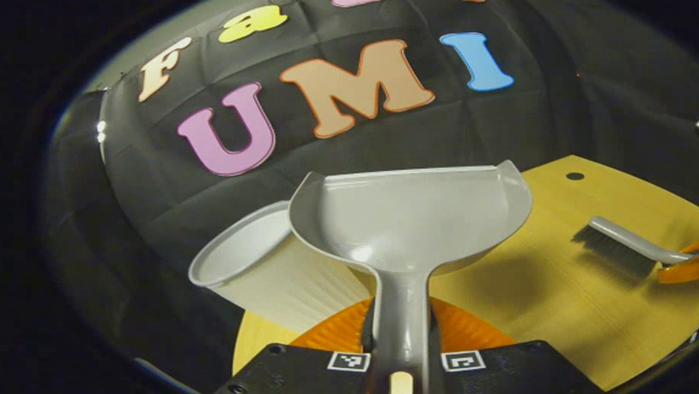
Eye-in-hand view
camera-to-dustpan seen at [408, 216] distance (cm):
19.1
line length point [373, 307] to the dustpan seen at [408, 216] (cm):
9.8
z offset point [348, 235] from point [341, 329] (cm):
9.9
